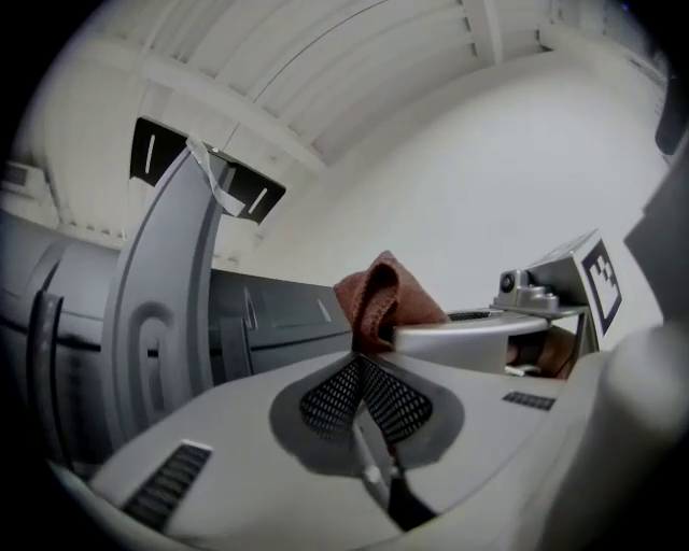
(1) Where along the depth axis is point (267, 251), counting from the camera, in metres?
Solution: 1.296 metres
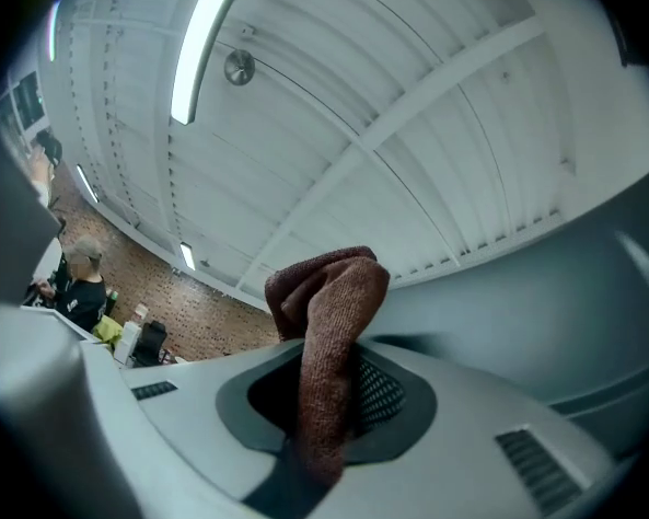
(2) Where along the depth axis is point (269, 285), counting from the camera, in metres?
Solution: 0.116 metres
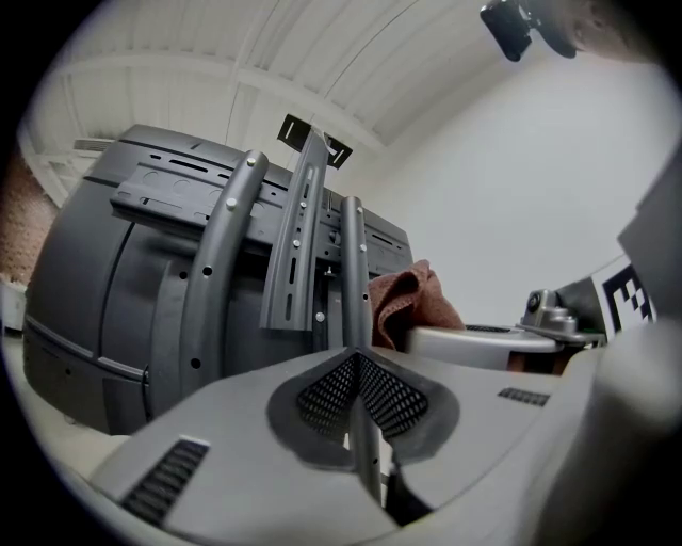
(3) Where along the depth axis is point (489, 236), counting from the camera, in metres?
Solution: 0.574 metres
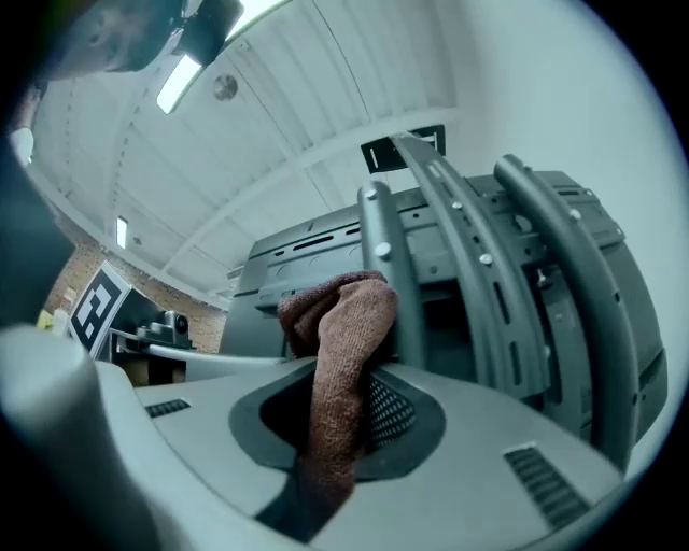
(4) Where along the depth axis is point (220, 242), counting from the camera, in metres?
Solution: 2.228 metres
